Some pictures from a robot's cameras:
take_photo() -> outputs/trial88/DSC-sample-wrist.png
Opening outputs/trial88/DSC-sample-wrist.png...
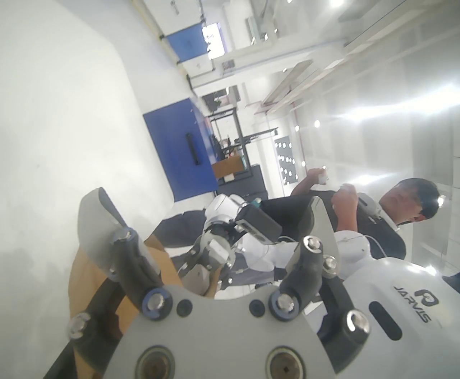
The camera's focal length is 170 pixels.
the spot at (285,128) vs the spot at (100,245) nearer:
spot at (100,245)
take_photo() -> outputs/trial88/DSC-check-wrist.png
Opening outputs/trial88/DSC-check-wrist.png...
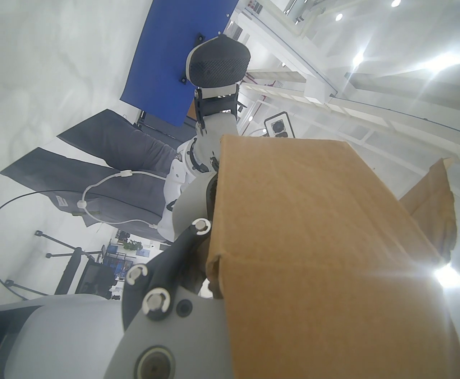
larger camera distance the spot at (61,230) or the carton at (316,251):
spot at (61,230)
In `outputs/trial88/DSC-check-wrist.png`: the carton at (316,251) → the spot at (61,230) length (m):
2.9
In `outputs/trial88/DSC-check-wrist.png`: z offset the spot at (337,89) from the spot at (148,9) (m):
4.9
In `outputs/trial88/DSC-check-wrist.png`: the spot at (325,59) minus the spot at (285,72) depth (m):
-1.0
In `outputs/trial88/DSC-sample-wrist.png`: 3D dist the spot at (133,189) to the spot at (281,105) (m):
8.0
